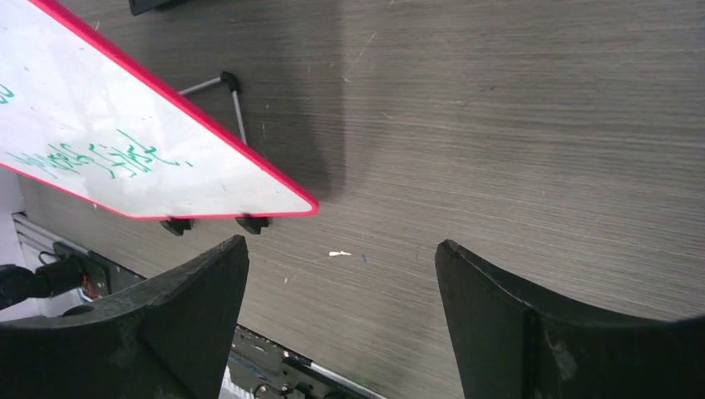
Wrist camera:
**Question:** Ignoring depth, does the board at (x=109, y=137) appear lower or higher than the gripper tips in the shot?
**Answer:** Higher

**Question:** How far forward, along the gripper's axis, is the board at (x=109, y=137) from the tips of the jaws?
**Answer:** 13.2 centimetres

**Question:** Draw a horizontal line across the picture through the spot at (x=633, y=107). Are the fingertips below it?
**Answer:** Yes

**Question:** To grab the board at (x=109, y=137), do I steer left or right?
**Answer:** Left

